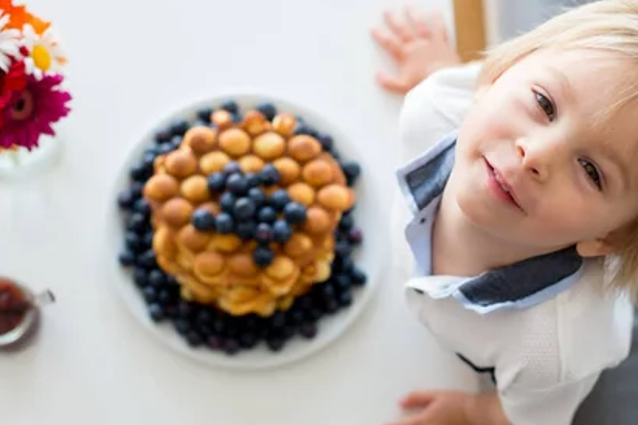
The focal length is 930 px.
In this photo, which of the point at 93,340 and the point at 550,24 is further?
the point at 93,340

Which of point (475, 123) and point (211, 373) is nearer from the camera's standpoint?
point (475, 123)

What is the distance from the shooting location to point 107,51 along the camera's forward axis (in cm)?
107

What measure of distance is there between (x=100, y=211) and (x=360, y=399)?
0.35 meters

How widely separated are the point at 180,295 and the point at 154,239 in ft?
0.25

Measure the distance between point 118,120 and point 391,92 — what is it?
1.02 feet

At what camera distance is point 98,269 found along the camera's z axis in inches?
40.1

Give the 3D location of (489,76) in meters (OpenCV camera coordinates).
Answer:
(0.16, -0.13, 0.85)

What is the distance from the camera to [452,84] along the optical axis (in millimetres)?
993

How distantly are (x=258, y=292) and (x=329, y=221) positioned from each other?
0.10 meters

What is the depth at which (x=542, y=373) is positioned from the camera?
882 millimetres

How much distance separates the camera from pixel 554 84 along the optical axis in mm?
744

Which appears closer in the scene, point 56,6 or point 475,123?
point 475,123

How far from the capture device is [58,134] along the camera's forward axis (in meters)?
1.04

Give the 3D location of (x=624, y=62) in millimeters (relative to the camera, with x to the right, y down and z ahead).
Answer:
(244, -120, 726)

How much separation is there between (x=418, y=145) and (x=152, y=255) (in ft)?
0.99

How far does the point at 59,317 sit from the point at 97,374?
0.07 meters

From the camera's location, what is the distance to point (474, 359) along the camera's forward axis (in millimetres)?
947

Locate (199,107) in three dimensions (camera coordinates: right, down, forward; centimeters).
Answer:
(-13, -12, 102)

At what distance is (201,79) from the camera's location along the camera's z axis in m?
1.07

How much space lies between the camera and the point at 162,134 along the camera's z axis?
1.01 meters
